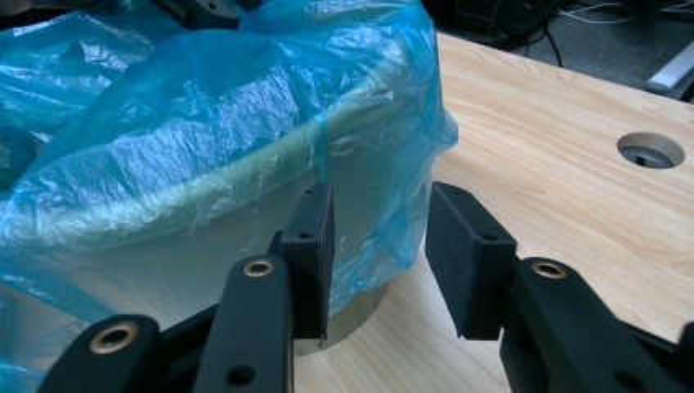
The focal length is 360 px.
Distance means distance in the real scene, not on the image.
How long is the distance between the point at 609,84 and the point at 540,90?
7.1cm

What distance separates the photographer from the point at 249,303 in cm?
6.2

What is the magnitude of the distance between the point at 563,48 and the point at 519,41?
0.592ft

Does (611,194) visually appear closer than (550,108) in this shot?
Yes

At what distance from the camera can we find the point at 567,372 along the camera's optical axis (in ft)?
0.160

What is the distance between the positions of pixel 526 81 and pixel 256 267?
1.462ft

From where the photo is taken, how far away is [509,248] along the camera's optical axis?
72 mm

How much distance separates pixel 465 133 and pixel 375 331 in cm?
23.2

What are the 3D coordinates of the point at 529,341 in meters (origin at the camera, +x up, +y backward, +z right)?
(-0.027, -0.065, 0.034)

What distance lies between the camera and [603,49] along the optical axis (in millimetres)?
1446

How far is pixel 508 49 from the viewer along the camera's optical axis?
1.549 meters

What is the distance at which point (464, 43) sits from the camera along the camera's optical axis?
0.504m

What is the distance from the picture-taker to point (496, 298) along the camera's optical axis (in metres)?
0.076

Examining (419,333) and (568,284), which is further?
(419,333)

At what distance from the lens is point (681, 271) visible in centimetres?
25.0

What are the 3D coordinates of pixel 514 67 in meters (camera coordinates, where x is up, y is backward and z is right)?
(0.160, -0.444, 0.211)

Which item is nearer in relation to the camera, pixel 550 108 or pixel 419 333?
pixel 419 333
